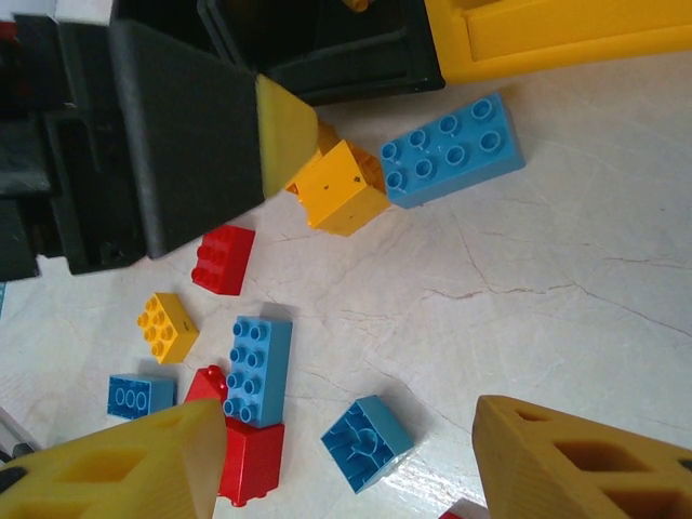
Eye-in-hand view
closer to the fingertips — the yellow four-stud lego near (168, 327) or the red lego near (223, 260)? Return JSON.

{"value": "red lego"}

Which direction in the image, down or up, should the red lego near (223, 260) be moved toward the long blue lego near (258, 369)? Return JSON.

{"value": "down"}

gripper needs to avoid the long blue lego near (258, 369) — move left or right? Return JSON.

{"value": "right"}

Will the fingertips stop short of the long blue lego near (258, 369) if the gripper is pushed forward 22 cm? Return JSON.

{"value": false}

